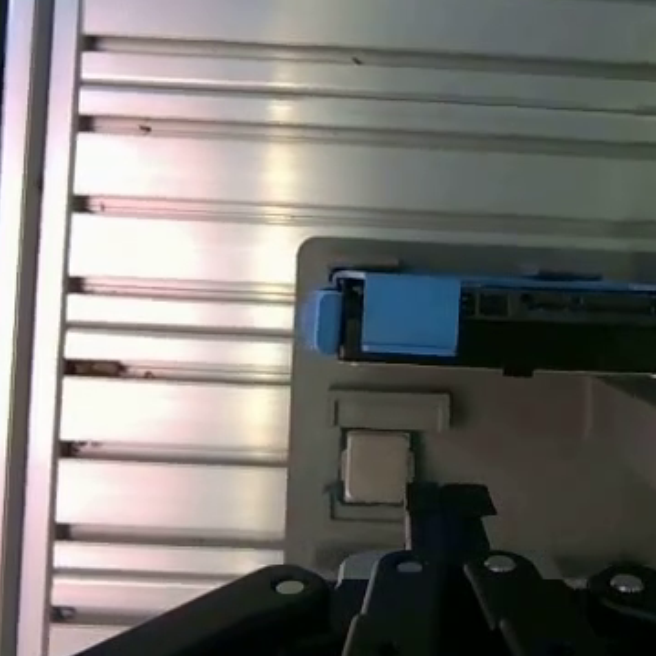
- the small square chip z-depth (metres): 0.34
- the small square chip physical width (metres): 0.03
